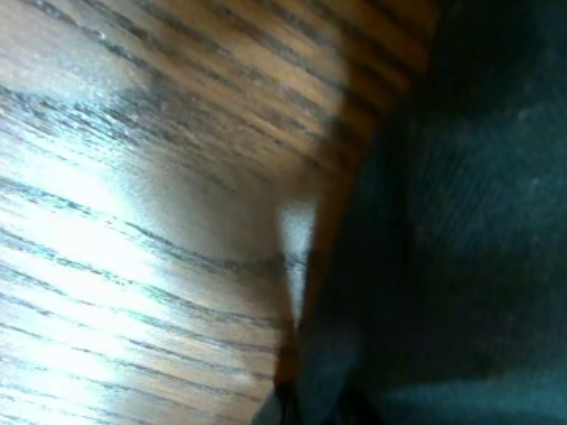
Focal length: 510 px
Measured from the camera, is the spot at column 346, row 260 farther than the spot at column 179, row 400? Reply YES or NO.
NO
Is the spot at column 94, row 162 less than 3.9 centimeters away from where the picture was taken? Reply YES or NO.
NO
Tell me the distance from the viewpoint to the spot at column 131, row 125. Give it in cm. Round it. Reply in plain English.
The spot at column 131, row 125 sits about 6 centimeters away.
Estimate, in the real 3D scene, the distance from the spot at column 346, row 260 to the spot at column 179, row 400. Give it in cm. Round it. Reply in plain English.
It comes to 5 centimeters.
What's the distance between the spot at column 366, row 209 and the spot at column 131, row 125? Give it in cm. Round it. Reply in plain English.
Around 3 centimeters.
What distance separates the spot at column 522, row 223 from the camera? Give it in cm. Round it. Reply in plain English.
Estimated at 7 centimeters.
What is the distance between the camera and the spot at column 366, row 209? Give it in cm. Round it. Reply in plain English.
Estimated at 7 centimeters.
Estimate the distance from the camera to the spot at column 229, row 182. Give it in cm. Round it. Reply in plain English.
Around 7 centimeters.
